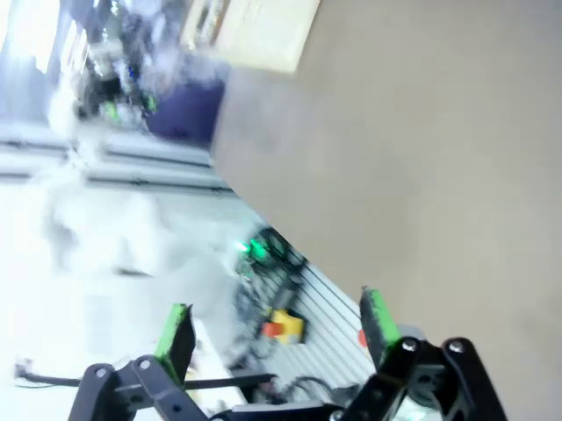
(1) How far is the spot at pixel [155, 186] away from the spot at pixel [306, 274]? (in centimeters) Return JSON.
Solution: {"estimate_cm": 101.7}
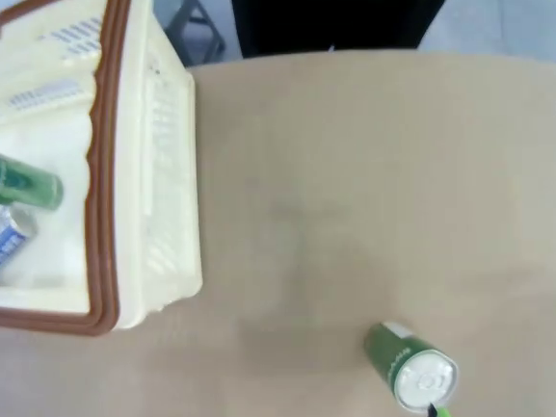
(2) How far is the spot at pixel [308, 162] away from the spot at pixel [499, 37]? (in centimeters) Return JSON.
Solution: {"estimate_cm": 145.4}
